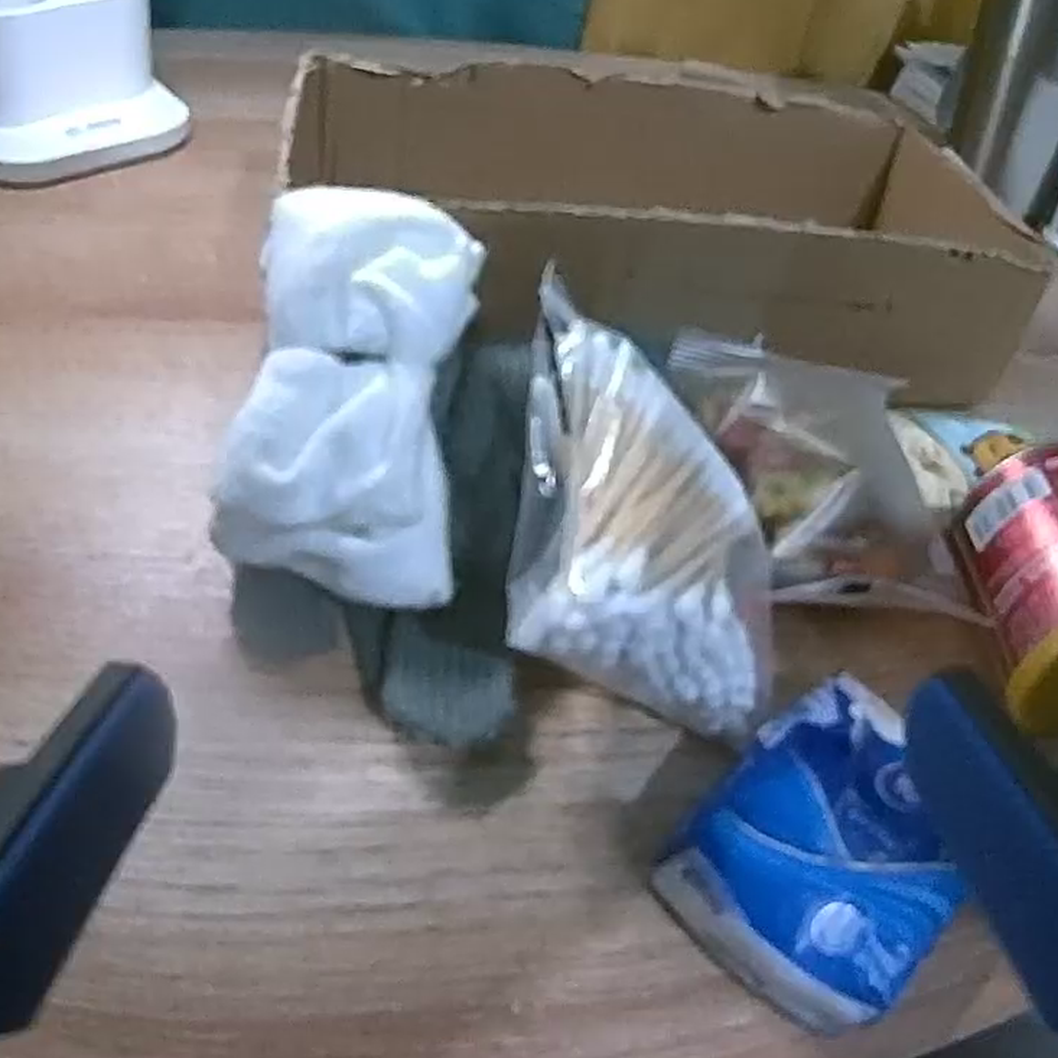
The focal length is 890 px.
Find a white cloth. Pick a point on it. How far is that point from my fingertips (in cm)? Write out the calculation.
Where the fingertips would meet: at (533, 658), depth ≈ 13.1 cm
White cloth: at (364, 273), depth ≈ 18.6 cm
Forward = object depth - fingertip depth = 18.6 - 13.1 = 5.5 cm
Right of the fingertips ≈ -3.6 cm
Down from the fingertips ≈ -6.8 cm
Total distance = sqrt(forward^2 + right^2 + down^2) = sqrt(5.5^2 + (-3.6)^2 + (-6.8)^2) = 9.5 cm
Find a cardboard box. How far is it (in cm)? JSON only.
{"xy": [885, 208], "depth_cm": 37.0}
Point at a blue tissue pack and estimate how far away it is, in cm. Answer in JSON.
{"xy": [813, 879], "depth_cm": 14.7}
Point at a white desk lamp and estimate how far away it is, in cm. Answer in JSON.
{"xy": [68, 91], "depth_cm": 35.2}
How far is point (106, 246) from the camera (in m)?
0.304
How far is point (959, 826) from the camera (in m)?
0.090
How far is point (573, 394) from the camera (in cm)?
19.2
